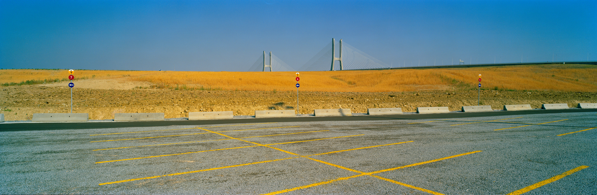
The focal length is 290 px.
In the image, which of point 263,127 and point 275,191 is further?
point 263,127

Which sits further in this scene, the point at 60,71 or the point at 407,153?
the point at 60,71

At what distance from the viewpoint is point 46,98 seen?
23.3 meters

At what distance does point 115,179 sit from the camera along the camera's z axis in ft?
18.0

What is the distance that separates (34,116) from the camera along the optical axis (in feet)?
52.4

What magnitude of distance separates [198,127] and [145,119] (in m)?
5.70

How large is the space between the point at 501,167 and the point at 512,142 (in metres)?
4.02

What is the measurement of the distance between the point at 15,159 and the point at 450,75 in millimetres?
59366

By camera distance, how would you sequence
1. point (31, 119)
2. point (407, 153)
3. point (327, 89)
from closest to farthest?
point (407, 153) < point (31, 119) < point (327, 89)

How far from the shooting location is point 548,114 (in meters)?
21.2

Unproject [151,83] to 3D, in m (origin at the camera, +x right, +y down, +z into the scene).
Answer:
(-19.48, -1.82, 38.59)

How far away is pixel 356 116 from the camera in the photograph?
794 inches

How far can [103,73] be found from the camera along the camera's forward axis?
62.2 meters

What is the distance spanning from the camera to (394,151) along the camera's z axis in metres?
8.10

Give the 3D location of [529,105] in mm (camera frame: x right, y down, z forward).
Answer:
(22137, 773, 27875)

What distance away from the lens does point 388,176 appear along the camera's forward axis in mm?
5711

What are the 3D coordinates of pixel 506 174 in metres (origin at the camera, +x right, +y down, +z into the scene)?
(4.25, 1.56, 5.93)

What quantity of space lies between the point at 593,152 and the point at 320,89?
1269 inches

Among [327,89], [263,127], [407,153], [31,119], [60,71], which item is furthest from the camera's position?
[60,71]

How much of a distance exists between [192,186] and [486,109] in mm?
28291

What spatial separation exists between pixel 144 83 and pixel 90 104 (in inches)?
693

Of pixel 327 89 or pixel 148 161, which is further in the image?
pixel 327 89

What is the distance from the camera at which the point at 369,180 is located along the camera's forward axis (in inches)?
216
